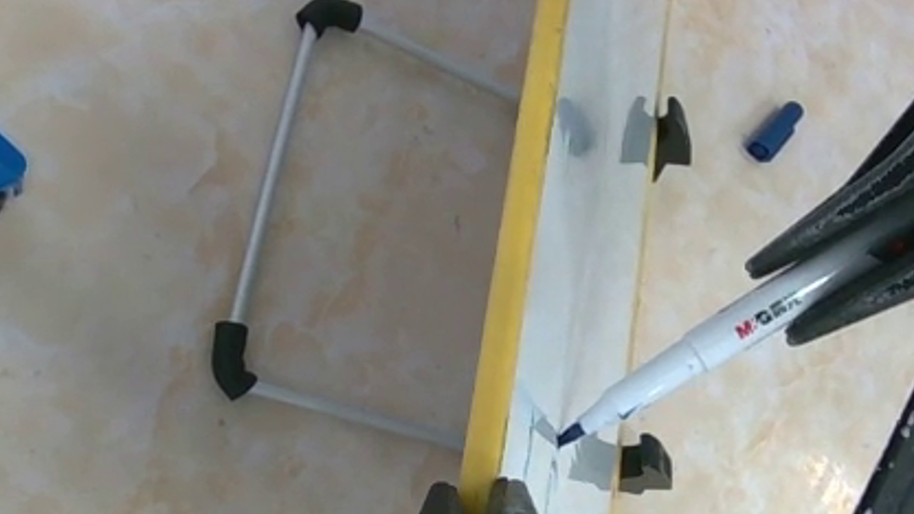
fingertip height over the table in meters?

0.176

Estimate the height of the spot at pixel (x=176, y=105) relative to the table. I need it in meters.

0.000

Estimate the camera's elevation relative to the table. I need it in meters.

0.307

